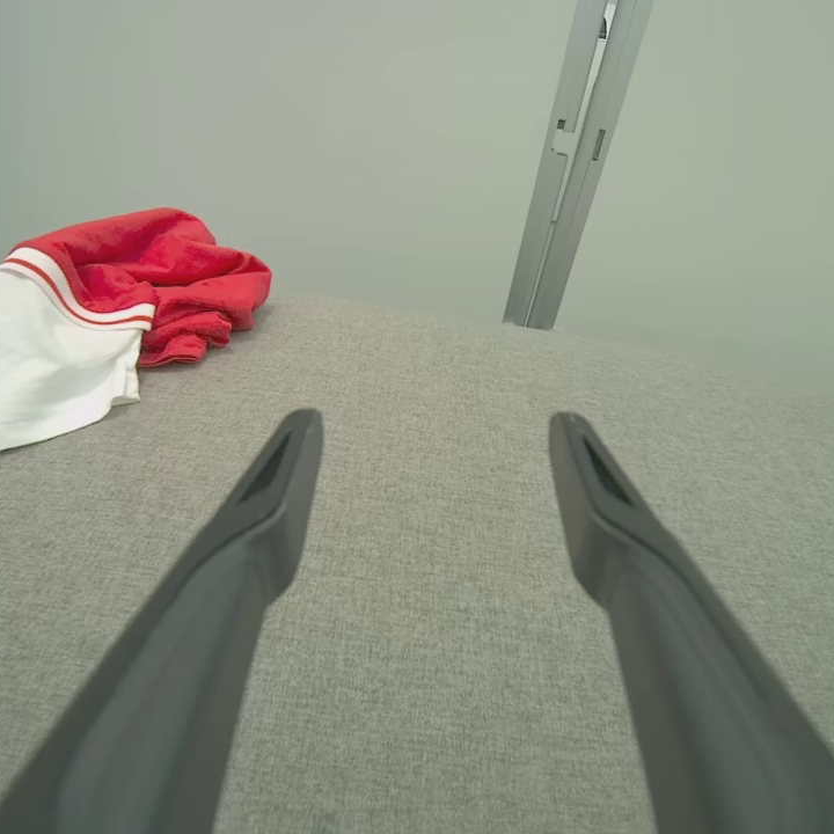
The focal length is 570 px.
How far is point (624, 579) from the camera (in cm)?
7.4
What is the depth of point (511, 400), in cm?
35.2
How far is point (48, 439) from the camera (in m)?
0.271
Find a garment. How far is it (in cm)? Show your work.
Location: (111, 297)
Edge pixels: (28, 241), (93, 422)
Size in pixels = √((93 - 28)² + (422 - 241)²) = 192 px
Actual size ≈ 9.9 cm
Depth = focal length · actual size / size in pixels = 570 · 9.9 / 192 = 29.4 cm
